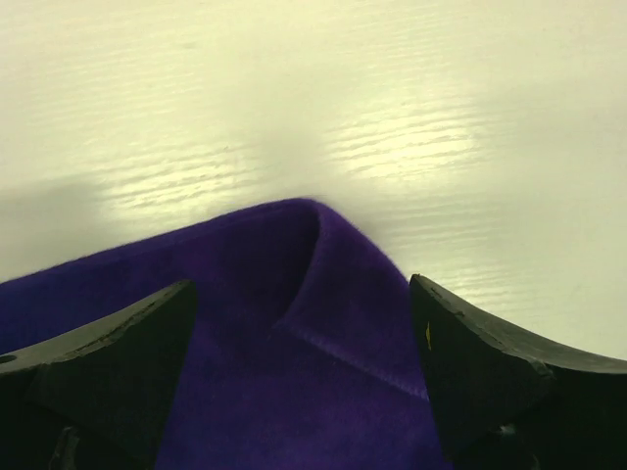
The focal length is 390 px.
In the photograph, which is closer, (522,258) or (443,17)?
(443,17)

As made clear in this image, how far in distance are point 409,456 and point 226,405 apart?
3.87 inches

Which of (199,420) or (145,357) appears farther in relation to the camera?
(199,420)

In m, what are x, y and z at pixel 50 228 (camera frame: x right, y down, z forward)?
(-0.119, -0.004, 0.172)

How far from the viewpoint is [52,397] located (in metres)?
0.068

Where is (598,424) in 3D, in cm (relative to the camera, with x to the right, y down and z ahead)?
(4.0, 2.6, 5.4)

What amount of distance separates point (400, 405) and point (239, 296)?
9.8 cm

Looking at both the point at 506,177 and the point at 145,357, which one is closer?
the point at 145,357

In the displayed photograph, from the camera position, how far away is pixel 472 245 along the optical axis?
0.185 metres

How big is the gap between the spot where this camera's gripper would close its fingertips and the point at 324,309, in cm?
3.5

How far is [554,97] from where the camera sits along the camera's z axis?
0.575ft

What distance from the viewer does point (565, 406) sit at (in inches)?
2.24

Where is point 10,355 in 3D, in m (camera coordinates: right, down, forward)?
(-0.063, 0.024, 0.079)

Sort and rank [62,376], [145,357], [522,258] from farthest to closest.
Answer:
[522,258], [145,357], [62,376]

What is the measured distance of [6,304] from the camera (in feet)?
0.570

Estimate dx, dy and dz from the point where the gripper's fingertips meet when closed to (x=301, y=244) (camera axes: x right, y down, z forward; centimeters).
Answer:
(-0.1, -1.6, 2.9)

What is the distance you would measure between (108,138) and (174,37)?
52mm

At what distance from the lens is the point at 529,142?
0.584 ft

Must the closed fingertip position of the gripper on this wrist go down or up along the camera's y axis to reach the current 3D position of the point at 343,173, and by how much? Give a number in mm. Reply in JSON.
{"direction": "up", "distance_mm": 48}

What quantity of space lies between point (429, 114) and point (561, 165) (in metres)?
0.069

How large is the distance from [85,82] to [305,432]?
191 millimetres

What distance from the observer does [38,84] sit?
16.2cm

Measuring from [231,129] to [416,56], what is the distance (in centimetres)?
8.7

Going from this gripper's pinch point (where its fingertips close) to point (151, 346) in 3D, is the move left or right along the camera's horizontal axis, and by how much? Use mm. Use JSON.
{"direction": "left", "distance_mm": 41}

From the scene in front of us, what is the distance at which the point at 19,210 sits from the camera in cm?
17.0

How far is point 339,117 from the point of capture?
6.75 inches

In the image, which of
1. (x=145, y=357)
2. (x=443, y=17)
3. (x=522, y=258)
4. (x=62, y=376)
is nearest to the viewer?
(x=62, y=376)
